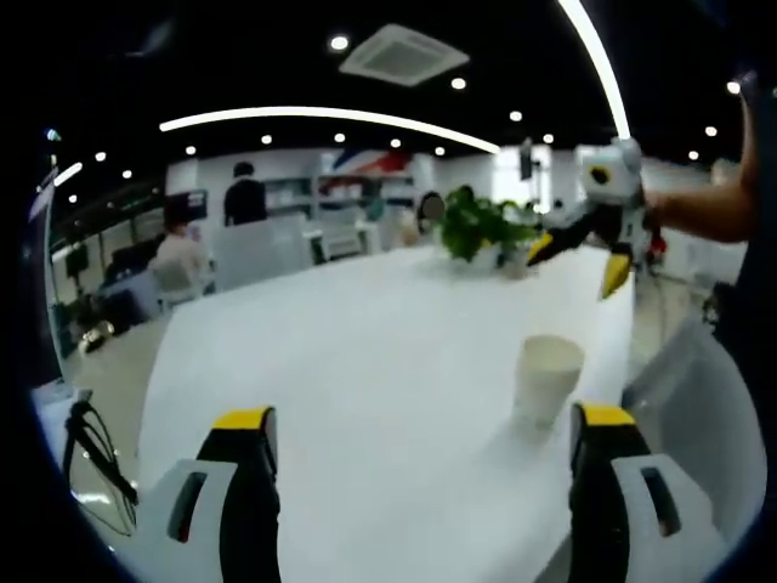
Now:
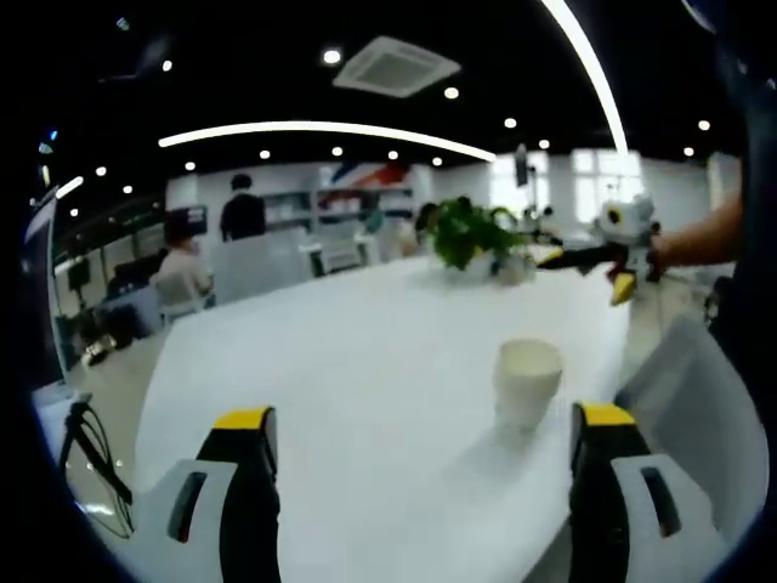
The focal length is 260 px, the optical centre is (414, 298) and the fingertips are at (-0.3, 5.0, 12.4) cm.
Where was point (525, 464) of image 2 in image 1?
[541, 458]
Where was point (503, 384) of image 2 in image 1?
[525, 378]
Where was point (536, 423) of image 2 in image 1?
[553, 417]
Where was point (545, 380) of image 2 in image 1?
[566, 376]
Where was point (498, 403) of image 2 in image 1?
[518, 396]
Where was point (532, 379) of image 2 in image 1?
[555, 374]
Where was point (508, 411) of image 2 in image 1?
[528, 404]
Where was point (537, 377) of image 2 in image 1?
[559, 372]
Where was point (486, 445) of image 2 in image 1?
[499, 439]
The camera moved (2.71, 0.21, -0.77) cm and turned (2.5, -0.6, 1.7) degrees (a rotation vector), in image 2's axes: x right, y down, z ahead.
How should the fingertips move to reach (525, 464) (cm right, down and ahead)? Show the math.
In image 1: (541, 458)
Lens distortion: too large to triangulate
Depth ≈ 22.1 cm
Right of the camera ≈ 12.0 cm
Down from the camera ≈ 18.1 cm
Offset = (right, down, depth) - fingertips = (12.0, 18.1, 22.1) - (-0.3, 5.0, 12.4) = (12.3, 13.1, 9.7) cm
Between the fingers? no
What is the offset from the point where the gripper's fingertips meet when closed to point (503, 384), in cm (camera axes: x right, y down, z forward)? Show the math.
In image 1: (525, 378)
Lens distortion: too large to triangulate
Depth ≈ 22.7 cm
Right of the camera ≈ 8.4 cm
Down from the camera ≈ 8.1 cm
Offset = (right, down, depth) - fingertips = (8.4, 8.1, 22.7) - (-0.3, 5.0, 12.4) = (8.7, 3.1, 10.3) cm
Between the fingers? no
